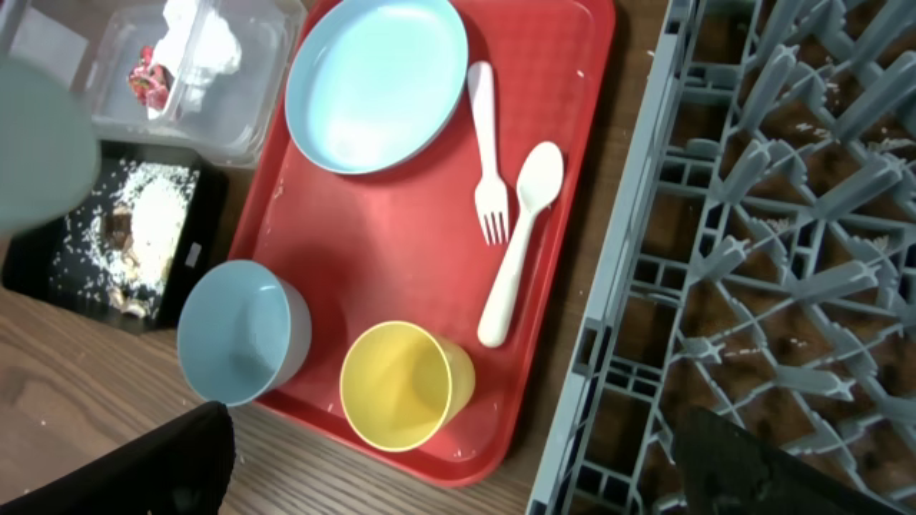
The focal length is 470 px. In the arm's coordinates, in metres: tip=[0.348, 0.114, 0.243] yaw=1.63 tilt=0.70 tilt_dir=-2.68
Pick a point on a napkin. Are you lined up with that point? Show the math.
Napkin: pixel (201, 35)
Spot straight below the gripper: (566, 376)
Error right in the picture: about -0.286 m
Error up in the picture: about 0.281 m
Picture right, in the arm's axes = (cos(yaw), sin(yaw)) = (cos(1.63), sin(1.63)) = (-0.059, 0.998)
Picture up, in the arm's axes = (-sin(yaw), cos(yaw)) = (-0.998, -0.059)
Move = error right * picture right + error up * picture up = -0.286 * (-0.059, 0.998) + 0.281 * (-0.998, -0.059) = (-0.264, -0.302) m
Goal = tip + move = (0.348, 0.114) + (-0.264, -0.302) = (0.084, -0.188) m
Distance to move = sqrt((-0.264)^2 + (-0.302)^2) = 0.401 m
Lined up (within 0.02 m)? 0.401 >= 0.02, so no
